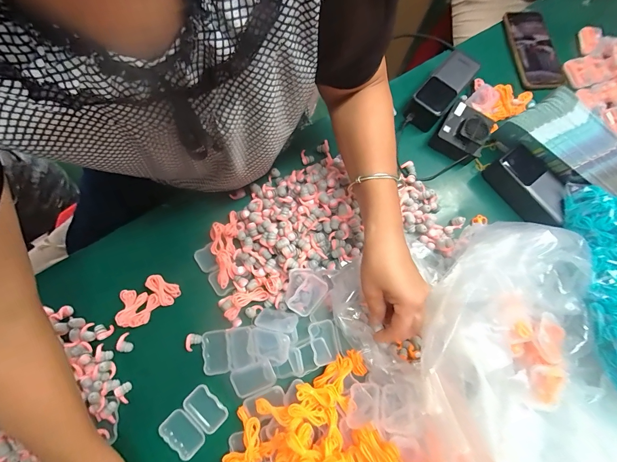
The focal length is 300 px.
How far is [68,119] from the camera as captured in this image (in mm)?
239

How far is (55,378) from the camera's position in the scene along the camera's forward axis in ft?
0.97

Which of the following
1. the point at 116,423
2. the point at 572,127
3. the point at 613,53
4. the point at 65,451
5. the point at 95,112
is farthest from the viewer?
the point at 613,53

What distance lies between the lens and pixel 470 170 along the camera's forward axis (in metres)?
0.50

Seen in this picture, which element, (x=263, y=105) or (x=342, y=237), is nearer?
(x=263, y=105)

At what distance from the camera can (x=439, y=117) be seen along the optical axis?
48.5cm

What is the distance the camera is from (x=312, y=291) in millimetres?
424

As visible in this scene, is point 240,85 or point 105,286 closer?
point 240,85

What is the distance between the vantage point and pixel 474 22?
0.84m

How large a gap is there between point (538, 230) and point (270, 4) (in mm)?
345

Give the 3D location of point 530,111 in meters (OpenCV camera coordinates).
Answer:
(0.323, -0.174, 0.443)

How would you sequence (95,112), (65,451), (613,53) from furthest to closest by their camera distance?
(613,53) → (65,451) → (95,112)

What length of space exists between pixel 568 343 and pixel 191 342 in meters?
0.49

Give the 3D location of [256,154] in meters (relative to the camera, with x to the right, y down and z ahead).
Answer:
(-0.058, -0.086, 0.342)

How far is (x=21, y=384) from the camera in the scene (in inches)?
10.72

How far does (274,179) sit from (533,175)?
395 mm

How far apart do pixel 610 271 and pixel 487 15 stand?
749 mm

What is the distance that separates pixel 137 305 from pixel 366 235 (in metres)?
0.33

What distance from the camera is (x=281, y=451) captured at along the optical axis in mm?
357

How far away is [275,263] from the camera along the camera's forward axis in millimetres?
421

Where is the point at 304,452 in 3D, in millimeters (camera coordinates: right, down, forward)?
(-5, 246, 338)

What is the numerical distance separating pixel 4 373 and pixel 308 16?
1.262 feet

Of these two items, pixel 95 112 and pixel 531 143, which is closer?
pixel 95 112
